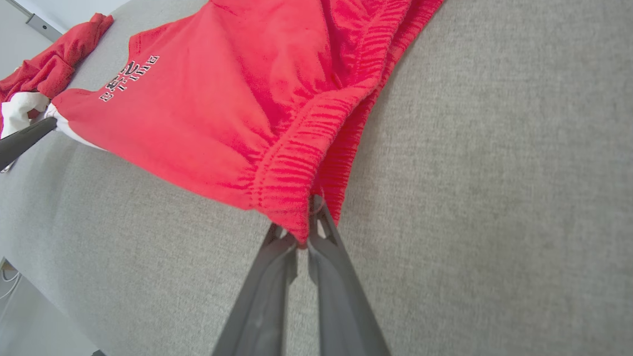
(1) Give me the depth of the garment located at [222, 103]. [inches] Digits only.
Solution: 5.9
(2) Give me the depth of point [22, 242]. [inches] Digits only.
Solution: 11.1
(3) Give me the depth of point [81, 307]. [inches] Digits only.
Solution: 8.1
(4) Give me the depth of point [194, 138]. [inches] Digits only.
Solution: 5.9
(5) Give me the depth of point [198, 303]. [inches] Digits only.
Solution: 6.0
(6) Give me the depth of point [217, 311]. [inches] Digits only.
Solution: 5.7
